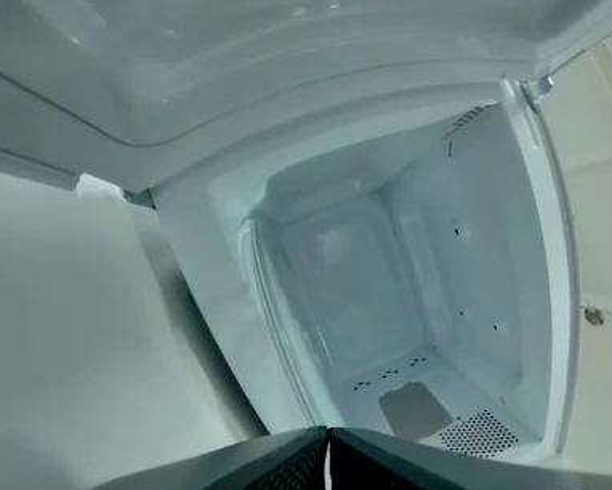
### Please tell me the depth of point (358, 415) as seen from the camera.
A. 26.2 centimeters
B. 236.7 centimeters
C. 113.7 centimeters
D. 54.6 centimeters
A

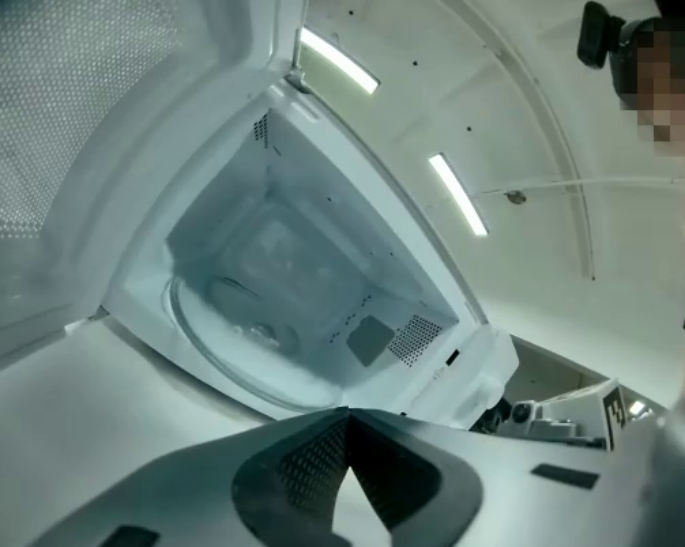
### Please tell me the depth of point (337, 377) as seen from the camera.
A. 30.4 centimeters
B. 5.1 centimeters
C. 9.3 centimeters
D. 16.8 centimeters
A

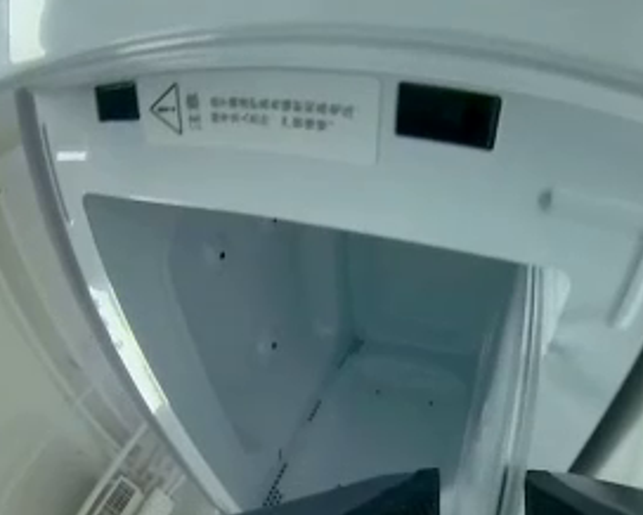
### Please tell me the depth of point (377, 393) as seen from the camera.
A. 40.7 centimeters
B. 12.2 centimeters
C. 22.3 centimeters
A

